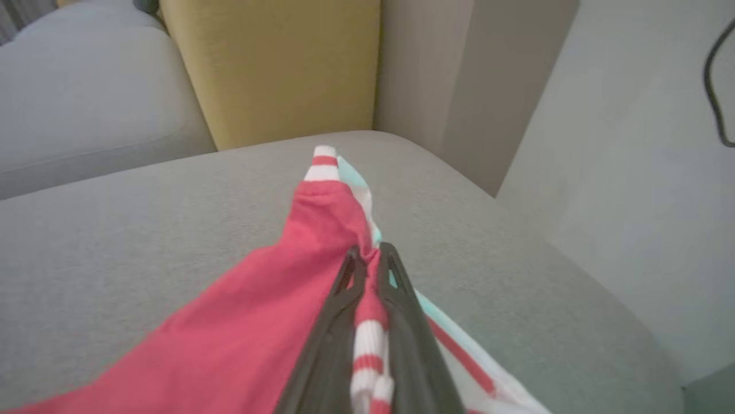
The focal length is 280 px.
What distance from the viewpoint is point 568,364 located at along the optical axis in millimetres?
183

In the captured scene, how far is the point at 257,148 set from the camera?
15.14 inches

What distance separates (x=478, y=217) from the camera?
299 millimetres

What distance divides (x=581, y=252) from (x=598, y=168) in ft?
0.528

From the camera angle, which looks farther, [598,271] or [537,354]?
[598,271]

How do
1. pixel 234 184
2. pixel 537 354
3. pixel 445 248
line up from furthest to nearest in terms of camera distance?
pixel 234 184 > pixel 445 248 > pixel 537 354

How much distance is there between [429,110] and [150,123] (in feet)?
1.592

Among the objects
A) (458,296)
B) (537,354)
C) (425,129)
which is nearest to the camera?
(537,354)

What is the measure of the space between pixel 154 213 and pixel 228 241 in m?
0.088

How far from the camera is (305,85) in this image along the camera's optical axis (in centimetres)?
47.5

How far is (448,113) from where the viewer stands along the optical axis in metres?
0.456

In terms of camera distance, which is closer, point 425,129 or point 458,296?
point 458,296

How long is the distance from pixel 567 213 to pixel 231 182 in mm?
594

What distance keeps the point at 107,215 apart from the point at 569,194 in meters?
0.693

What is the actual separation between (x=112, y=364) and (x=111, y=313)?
39mm

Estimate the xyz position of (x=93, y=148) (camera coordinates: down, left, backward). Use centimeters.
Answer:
(-12.9, 43.3, -43.0)

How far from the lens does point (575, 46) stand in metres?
0.466

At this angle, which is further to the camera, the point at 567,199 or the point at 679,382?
the point at 567,199

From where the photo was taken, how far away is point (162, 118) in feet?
1.640

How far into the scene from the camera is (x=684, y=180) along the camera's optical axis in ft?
1.240

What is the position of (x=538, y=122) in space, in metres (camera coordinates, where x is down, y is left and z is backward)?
(-0.217, -0.344, -0.563)

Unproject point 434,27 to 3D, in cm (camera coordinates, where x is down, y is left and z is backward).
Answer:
(-30.7, -10.1, -42.3)

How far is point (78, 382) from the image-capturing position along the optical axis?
0.156 metres
